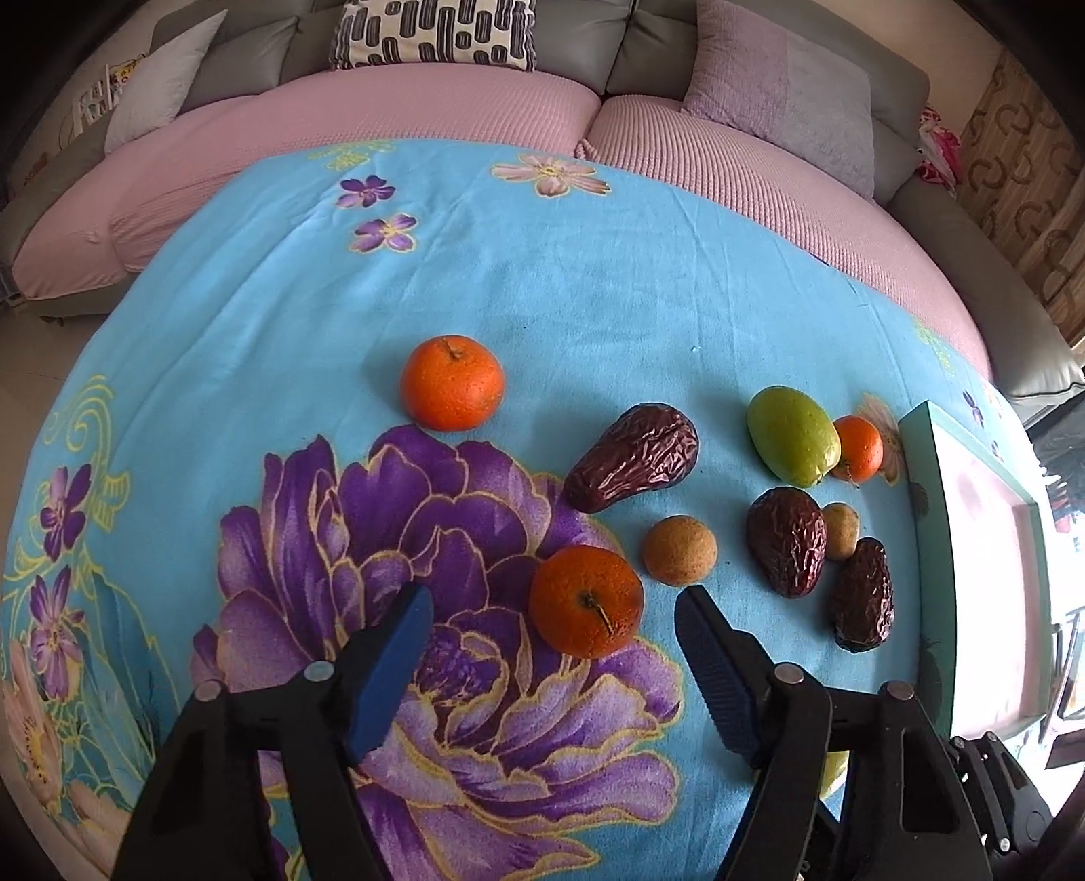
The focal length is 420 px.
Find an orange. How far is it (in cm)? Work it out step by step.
Location: (585, 600)
Edges: (530, 588), (641, 615)
Size in pixels = √((641 - 530)² + (615 - 588)²) = 114 px
Real size ≈ 3.5 cm
Distance = focal length · real size / size in pixels = 420 · 3.5 / 114 = 12.9 cm
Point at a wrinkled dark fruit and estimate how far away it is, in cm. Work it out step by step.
Location: (649, 451)
Edges: (615, 422), (640, 492)
Size in pixels = √((640 - 615)² + (492 - 422)²) = 74 px
Real size ≈ 2.8 cm
Distance = focal length · real size / size in pixels = 420 · 2.8 / 74 = 15.9 cm
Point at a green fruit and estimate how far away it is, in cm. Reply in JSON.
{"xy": [793, 432], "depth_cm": 16.2}
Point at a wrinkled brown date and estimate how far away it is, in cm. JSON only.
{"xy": [860, 600], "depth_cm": 13.4}
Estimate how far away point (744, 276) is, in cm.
24.6
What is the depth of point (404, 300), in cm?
18.2
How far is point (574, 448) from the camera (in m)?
0.17
